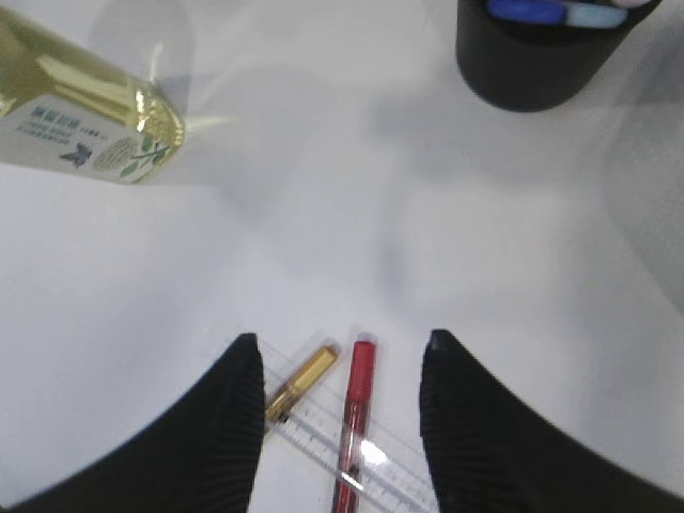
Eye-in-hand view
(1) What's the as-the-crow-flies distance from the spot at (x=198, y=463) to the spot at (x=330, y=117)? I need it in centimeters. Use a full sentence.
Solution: The vector from the spot at (x=198, y=463) to the spot at (x=330, y=117) has a length of 27.0 centimetres.
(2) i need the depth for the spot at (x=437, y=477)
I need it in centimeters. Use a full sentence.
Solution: Measured from the camera, the spot at (x=437, y=477) is 10.6 centimetres away.
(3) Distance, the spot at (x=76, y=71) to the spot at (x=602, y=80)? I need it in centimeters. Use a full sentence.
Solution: The distance from the spot at (x=76, y=71) to the spot at (x=602, y=80) is 26.8 centimetres.
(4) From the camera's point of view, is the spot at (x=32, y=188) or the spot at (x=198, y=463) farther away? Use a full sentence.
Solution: Of the spot at (x=198, y=463) and the spot at (x=32, y=188), the one farther from the camera is the spot at (x=32, y=188).
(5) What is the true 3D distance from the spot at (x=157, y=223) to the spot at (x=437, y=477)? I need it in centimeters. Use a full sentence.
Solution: The estimated distance from the spot at (x=437, y=477) to the spot at (x=157, y=223) is 28.0 centimetres.
